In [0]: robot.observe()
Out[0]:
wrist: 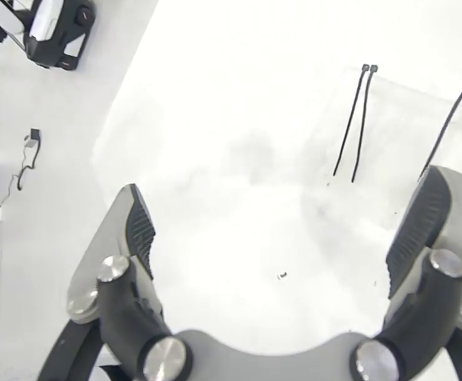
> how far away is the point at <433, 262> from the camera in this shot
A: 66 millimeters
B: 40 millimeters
A
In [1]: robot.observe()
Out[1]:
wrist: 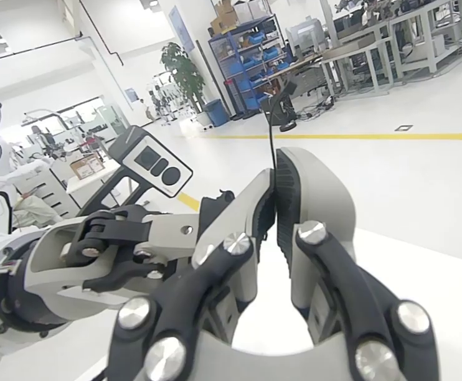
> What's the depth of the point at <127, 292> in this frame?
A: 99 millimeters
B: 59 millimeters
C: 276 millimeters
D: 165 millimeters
D
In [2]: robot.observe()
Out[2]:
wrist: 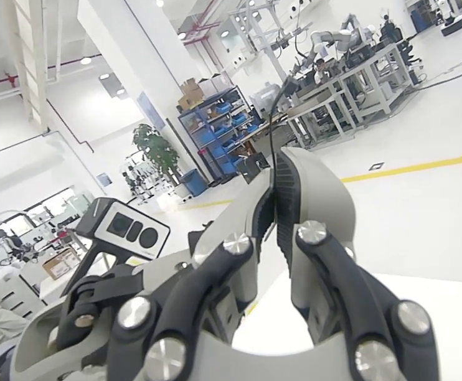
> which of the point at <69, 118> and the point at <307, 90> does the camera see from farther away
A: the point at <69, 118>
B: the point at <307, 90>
A
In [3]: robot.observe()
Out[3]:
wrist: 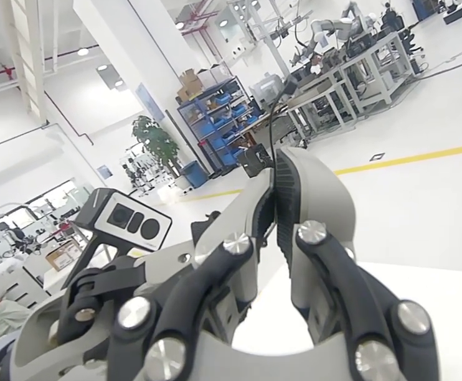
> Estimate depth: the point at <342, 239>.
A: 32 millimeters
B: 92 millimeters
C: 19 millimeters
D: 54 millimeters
B
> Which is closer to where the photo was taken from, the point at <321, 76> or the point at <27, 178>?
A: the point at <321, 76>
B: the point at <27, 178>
A
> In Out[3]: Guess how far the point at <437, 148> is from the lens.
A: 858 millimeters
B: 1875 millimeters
B
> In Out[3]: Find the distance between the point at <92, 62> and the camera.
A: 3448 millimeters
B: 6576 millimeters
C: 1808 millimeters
B
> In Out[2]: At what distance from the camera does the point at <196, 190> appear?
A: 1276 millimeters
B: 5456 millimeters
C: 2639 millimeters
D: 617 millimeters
B
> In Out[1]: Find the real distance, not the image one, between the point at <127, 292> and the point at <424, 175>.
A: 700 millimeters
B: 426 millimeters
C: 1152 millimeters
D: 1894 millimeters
D
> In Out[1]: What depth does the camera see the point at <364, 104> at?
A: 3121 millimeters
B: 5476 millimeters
A
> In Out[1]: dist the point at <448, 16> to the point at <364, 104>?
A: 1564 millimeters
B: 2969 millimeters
A
